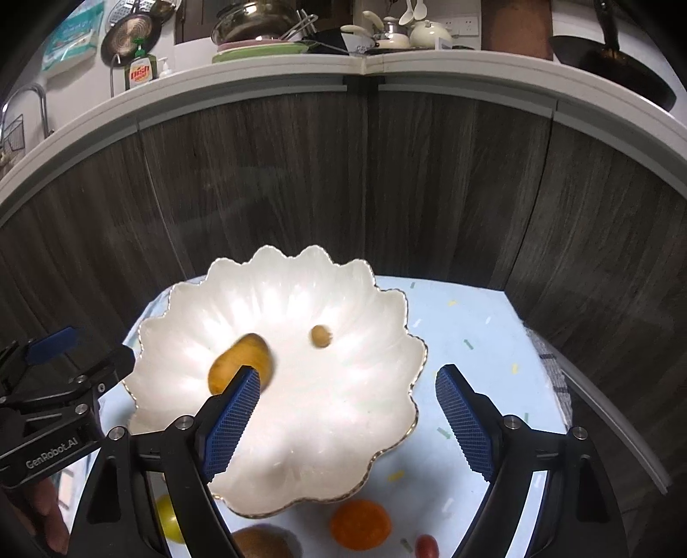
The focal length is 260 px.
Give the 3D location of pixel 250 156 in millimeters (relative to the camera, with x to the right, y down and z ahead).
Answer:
(-171, -248, 401)

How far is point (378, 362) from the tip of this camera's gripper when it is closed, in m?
0.123

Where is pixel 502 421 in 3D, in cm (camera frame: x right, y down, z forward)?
(5.2, 4.1, 7.0)

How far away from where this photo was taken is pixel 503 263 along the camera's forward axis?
35.8cm

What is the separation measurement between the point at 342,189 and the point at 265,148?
0.201 metres

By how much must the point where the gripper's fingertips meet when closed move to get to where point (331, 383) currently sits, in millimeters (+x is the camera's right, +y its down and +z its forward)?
(-16, 48, 122)

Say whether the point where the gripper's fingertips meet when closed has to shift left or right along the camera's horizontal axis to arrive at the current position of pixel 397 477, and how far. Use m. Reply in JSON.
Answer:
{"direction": "right", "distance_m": 0.042}

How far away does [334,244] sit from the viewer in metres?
0.634

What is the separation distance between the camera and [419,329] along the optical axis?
30.4 centimetres

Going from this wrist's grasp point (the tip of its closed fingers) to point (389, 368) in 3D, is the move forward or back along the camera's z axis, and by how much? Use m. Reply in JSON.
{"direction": "forward", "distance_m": 0.100}

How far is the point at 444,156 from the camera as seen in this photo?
36.6 cm

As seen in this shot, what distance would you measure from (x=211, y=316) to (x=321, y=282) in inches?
5.50

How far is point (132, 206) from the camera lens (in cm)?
31.9

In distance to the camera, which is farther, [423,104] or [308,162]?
[308,162]

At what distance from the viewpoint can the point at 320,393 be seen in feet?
0.799

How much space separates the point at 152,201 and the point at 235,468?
1.378ft

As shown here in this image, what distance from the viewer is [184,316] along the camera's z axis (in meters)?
0.263

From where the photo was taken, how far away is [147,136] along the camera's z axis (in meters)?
0.271

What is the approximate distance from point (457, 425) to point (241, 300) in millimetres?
278

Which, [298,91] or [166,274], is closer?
[298,91]

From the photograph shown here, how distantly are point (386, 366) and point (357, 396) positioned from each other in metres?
0.040

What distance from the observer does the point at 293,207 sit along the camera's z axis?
51.4 centimetres

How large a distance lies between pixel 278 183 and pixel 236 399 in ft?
1.522

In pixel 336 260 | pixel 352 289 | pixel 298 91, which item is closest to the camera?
pixel 352 289

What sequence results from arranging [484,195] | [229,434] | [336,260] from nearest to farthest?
[229,434]
[484,195]
[336,260]

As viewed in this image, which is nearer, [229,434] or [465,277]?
[229,434]

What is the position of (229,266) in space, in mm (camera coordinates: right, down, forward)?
(-142, -37, 298)
